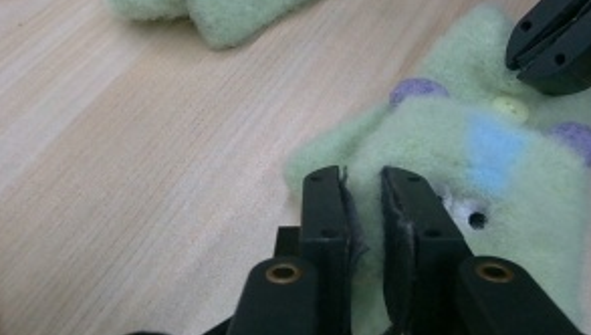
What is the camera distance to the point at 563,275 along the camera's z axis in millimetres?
84

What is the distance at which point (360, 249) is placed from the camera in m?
0.085

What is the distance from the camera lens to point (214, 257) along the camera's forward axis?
128 mm

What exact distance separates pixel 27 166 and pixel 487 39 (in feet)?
0.475

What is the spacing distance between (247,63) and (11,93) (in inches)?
3.15

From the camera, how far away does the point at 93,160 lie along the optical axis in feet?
0.468

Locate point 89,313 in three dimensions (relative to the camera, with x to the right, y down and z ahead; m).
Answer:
(-0.056, 0.040, 0.122)

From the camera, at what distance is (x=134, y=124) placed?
0.487ft

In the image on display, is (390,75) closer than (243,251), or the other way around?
(243,251)

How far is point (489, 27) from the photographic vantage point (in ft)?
0.410

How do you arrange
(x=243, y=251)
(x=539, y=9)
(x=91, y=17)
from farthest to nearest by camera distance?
(x=91, y=17) > (x=243, y=251) > (x=539, y=9)

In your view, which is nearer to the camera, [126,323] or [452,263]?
[452,263]

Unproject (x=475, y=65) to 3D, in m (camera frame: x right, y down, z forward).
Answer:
(0.052, -0.030, 0.124)

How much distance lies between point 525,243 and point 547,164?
0.020 m

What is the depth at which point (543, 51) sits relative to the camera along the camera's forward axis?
100 mm

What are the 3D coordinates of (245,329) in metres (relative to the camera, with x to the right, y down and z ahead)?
(-0.006, 0.021, 0.057)

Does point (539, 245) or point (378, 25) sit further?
point (378, 25)

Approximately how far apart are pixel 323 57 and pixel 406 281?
10.4 cm

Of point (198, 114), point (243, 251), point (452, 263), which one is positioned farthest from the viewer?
point (198, 114)

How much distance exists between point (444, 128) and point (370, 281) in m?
0.038

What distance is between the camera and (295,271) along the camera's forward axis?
0.067 meters

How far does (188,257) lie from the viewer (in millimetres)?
128

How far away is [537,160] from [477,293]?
0.162 ft
